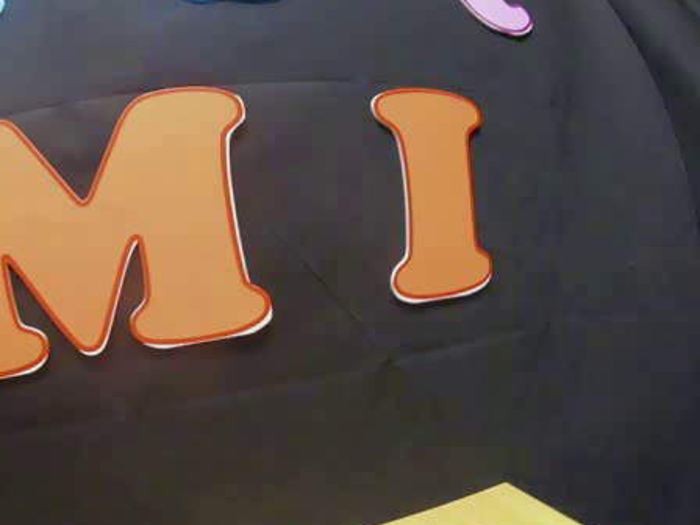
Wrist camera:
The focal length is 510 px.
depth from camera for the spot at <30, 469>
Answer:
About 0.425 m.
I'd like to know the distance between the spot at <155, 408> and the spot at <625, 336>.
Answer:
Approximately 0.726 m.
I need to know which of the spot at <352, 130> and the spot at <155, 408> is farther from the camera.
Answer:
The spot at <352, 130>, by depth.
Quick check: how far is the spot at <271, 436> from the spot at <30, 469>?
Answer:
Somewhere around 0.289 m.
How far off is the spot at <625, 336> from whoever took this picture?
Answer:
I'd estimate 0.743 m.
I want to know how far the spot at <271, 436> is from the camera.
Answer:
The depth is 0.552 m.
